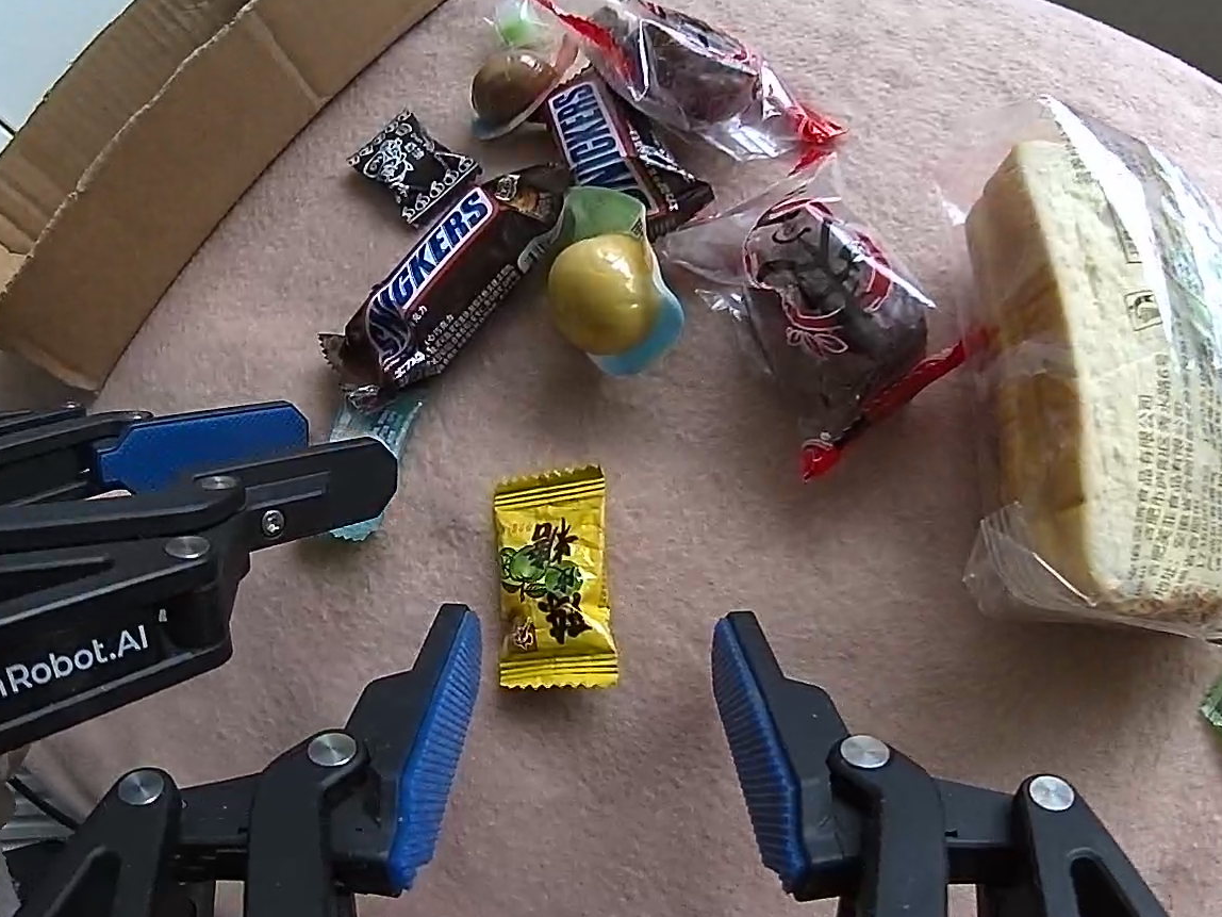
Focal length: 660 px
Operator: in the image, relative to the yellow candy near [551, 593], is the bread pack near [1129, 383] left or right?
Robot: Right
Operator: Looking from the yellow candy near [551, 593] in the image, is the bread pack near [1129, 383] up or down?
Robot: Up
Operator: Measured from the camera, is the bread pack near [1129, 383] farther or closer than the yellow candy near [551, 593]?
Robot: Closer
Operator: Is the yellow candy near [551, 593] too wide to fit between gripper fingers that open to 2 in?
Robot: No
